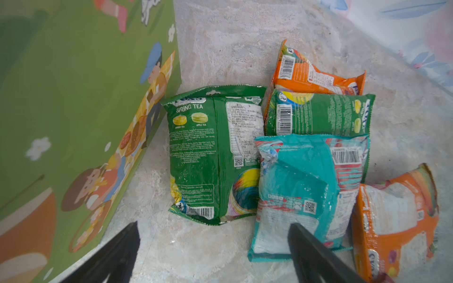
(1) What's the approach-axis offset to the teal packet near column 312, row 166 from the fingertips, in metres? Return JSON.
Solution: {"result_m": 0.075}
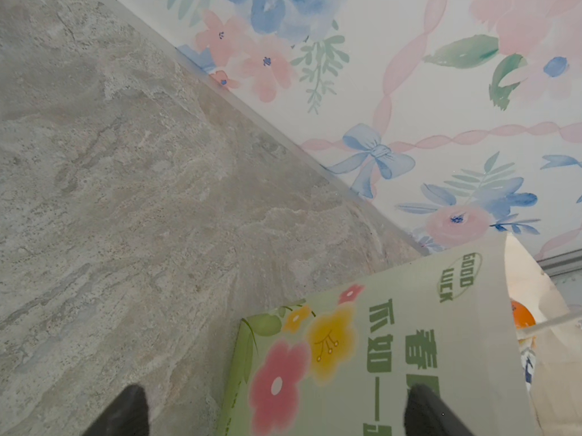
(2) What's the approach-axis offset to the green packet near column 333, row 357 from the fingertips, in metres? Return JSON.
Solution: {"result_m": 0.120}
